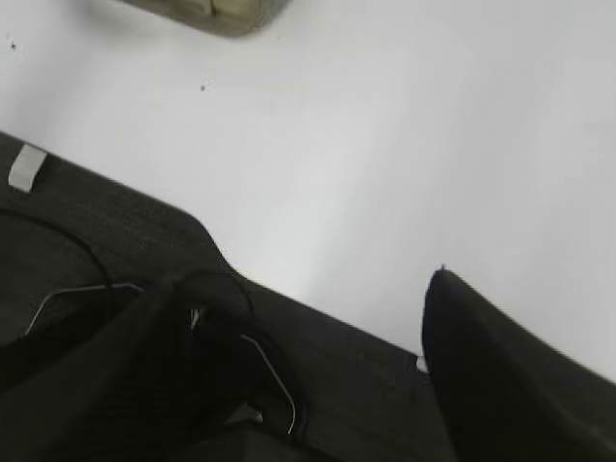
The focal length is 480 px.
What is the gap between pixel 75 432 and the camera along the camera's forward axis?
0.219 feet

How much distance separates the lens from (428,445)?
1.057 m

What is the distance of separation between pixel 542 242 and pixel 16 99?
0.358 meters

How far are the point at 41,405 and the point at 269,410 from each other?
1.037 m

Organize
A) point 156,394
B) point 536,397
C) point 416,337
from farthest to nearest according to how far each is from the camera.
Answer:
point 416,337, point 156,394, point 536,397

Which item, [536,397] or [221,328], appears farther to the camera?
[221,328]

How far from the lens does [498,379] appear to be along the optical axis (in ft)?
0.265

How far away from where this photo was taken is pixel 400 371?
1.068m

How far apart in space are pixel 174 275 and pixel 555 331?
0.933 m

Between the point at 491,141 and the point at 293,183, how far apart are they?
132 millimetres

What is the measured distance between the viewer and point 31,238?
114.6cm

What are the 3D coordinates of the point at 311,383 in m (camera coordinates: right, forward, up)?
(0.009, 1.079, -0.339)

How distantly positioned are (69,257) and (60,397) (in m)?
1.185

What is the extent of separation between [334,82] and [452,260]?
14.0cm

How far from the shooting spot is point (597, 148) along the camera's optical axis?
12.01 inches

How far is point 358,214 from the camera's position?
30.5 centimetres

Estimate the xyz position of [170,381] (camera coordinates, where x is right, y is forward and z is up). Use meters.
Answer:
(-0.030, 0.108, -0.033)

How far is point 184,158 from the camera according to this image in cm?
31.5

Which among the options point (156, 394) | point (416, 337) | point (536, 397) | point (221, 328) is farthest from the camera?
point (221, 328)

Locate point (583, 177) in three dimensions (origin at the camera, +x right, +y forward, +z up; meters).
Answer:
(0.175, 0.303, 0.034)

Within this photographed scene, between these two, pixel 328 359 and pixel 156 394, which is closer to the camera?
pixel 156 394

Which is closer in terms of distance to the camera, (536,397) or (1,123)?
(536,397)

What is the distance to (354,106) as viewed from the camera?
315mm
